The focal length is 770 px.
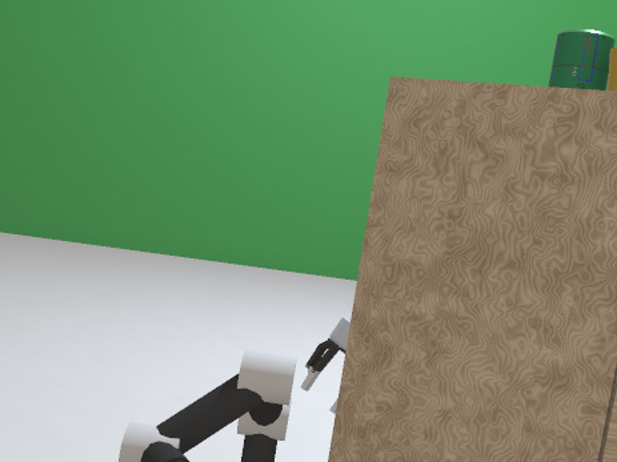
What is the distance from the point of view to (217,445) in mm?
1408

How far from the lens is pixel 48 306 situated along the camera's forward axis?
2.350 meters

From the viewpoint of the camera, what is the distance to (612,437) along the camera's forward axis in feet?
2.472

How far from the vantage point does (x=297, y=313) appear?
9.409 feet

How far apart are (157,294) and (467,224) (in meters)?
2.100

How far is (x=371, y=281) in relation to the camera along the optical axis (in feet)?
3.052

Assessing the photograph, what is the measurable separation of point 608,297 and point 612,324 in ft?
0.088

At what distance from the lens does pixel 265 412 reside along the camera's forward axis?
105.0 cm

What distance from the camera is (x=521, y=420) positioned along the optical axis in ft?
2.670

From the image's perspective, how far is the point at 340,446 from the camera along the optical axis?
0.948 metres

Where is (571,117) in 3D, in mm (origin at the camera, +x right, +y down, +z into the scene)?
(272, -117, 795)

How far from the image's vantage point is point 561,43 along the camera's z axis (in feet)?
3.314

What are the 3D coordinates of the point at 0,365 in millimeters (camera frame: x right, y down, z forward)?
(-668, 293, 1698)

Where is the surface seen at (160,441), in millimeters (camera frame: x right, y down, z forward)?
(-185, 263, 967)
